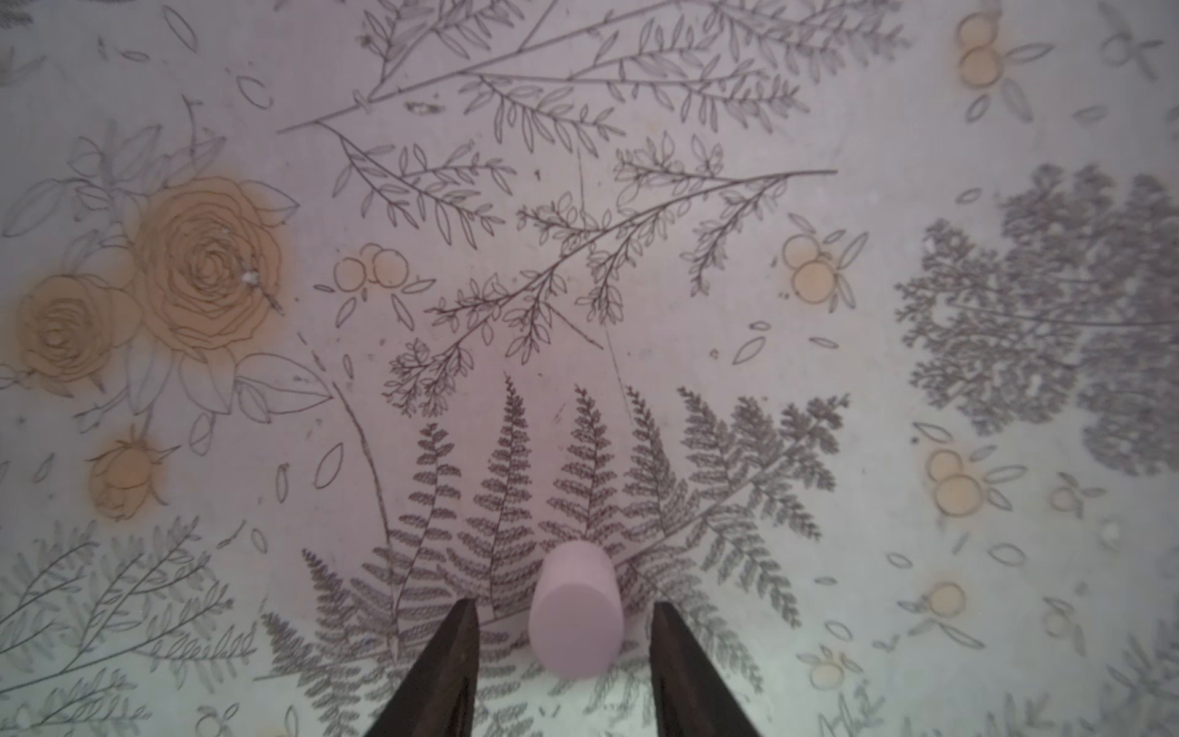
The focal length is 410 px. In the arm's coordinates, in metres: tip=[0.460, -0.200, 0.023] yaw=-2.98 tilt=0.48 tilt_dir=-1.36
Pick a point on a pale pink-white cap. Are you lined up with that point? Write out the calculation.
Pale pink-white cap: at (576, 612)
Going straight down, the gripper lands at: (575, 615)
Gap right in the picture ≈ 0.001 m
Gap up in the picture ≈ 0.007 m
Picture right, in the arm's axes = (cos(yaw), sin(yaw)) = (cos(-2.98), sin(-2.98)) = (-0.987, -0.161)
Picture up, in the arm's axes = (-sin(yaw), cos(yaw)) = (0.161, -0.987)
Move = gap right × picture right + gap up × picture up = 0.001 × (-0.987, -0.161) + 0.007 × (0.161, -0.987) = (0.000, -0.007) m
New position = tip + move = (0.460, -0.200) + (0.000, -0.007) = (0.460, -0.207) m
Distance to move = √(0.000² + (-0.007)²) = 0.007 m
Lined up (within 0.02 m)? 0.007 < 0.02, so yes
